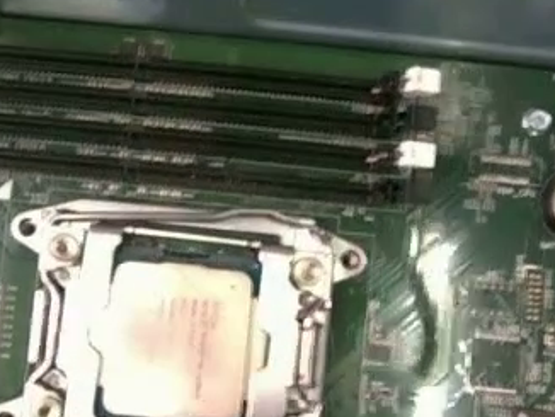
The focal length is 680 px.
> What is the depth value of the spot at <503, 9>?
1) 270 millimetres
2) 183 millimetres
2) 183 millimetres
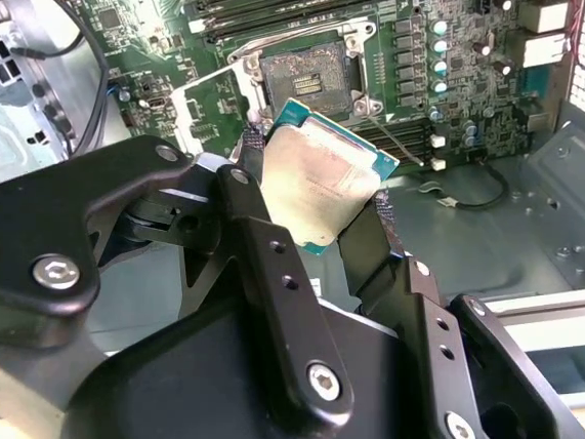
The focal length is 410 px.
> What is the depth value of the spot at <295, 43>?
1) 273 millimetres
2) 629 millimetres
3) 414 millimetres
1) 273 millimetres
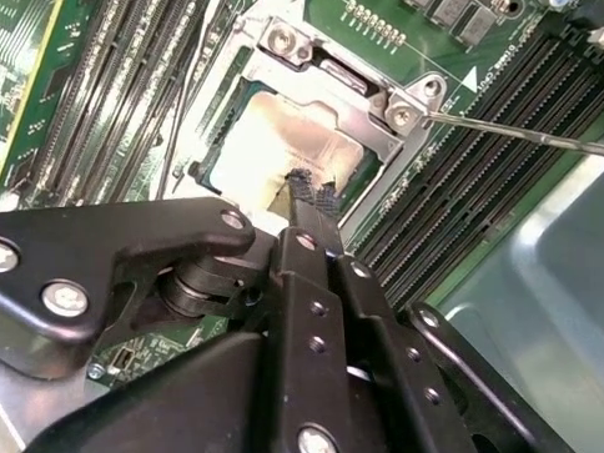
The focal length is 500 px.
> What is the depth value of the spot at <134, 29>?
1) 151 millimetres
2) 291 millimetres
1) 151 millimetres
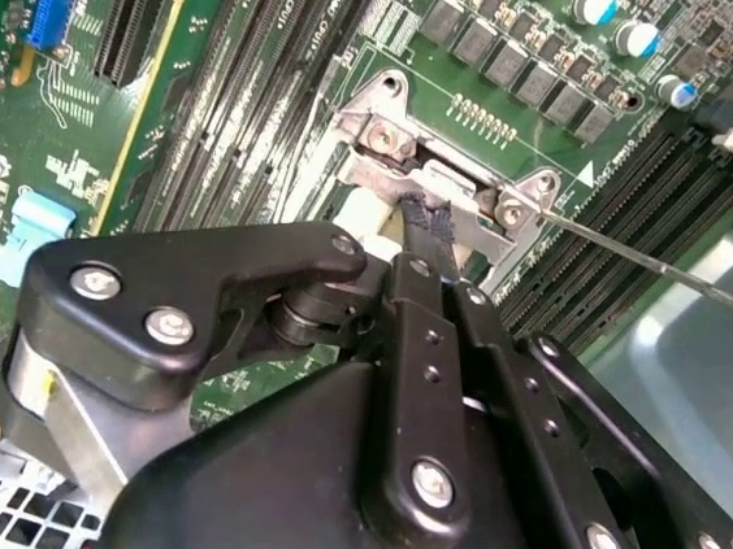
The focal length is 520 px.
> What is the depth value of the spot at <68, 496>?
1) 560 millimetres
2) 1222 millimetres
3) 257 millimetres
3) 257 millimetres
